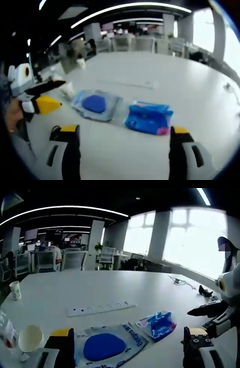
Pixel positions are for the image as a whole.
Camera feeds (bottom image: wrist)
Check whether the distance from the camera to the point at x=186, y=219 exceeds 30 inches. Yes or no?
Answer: Yes
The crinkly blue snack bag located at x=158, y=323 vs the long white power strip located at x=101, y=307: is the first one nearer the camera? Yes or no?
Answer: Yes
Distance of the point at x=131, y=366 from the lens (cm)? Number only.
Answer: 15.1
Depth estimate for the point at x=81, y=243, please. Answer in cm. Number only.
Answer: 549.2
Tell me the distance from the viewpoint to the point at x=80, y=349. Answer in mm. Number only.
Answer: 170
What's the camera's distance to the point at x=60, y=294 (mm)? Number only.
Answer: 410
